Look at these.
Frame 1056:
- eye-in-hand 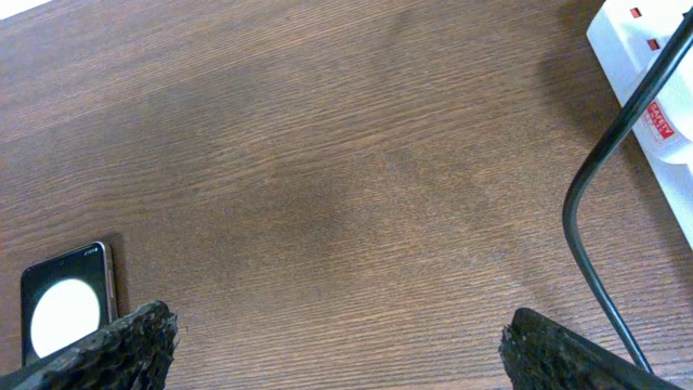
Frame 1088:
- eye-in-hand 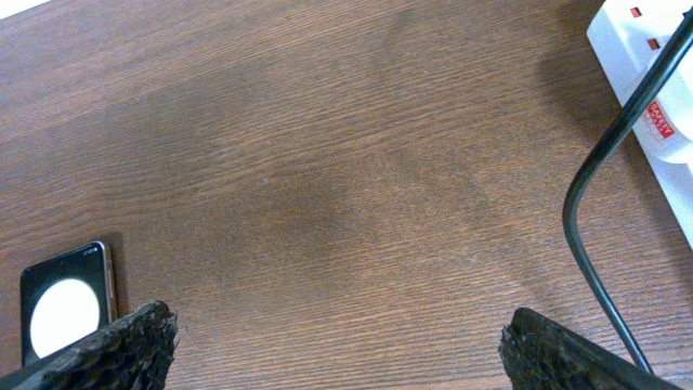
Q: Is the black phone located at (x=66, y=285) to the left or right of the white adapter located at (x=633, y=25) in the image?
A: left
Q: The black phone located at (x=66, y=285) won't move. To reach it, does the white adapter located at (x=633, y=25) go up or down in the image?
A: down
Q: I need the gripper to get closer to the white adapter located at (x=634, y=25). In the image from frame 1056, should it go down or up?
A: up
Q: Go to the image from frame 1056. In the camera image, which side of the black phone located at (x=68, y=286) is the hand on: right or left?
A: right
